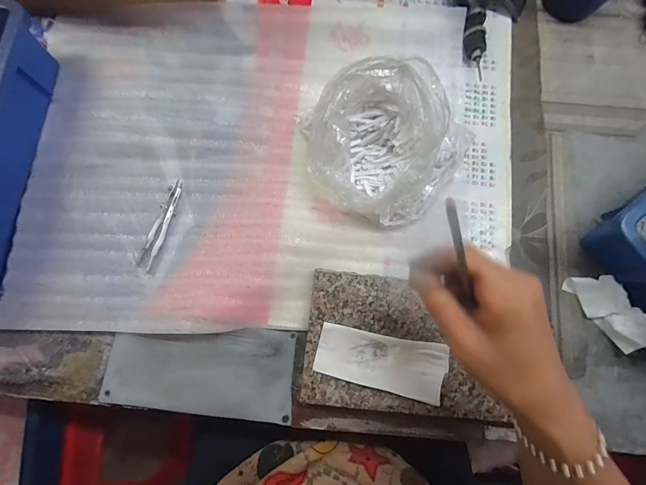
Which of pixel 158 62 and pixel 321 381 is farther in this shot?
pixel 158 62

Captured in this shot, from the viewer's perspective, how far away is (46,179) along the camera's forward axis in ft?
1.255

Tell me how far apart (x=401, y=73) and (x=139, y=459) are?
1243 millimetres

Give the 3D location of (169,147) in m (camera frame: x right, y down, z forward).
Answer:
(-0.188, -0.117, 0.383)

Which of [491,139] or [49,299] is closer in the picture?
[49,299]

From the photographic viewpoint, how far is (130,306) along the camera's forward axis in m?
0.349

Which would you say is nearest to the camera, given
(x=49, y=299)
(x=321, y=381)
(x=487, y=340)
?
(x=487, y=340)

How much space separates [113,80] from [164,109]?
0.075 meters

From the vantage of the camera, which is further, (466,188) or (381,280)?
(466,188)

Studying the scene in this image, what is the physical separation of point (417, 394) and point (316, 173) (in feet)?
0.817

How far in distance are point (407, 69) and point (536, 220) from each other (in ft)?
0.790

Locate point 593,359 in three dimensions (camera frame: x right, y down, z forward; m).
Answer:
(0.307, 0.132, 0.352)

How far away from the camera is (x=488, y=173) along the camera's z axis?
39.2 cm

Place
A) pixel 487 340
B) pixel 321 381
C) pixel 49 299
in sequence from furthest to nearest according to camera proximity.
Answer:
pixel 49 299
pixel 321 381
pixel 487 340

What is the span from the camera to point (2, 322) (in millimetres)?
339

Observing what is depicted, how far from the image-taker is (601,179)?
0.398 meters

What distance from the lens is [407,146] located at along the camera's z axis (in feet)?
1.169

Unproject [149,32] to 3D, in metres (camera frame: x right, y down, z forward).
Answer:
(-0.234, -0.283, 0.419)

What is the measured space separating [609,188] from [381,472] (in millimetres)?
448

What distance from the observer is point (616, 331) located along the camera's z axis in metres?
0.345

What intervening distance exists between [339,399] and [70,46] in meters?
0.543

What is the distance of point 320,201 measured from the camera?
37.8 centimetres

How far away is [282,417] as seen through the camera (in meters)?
0.325
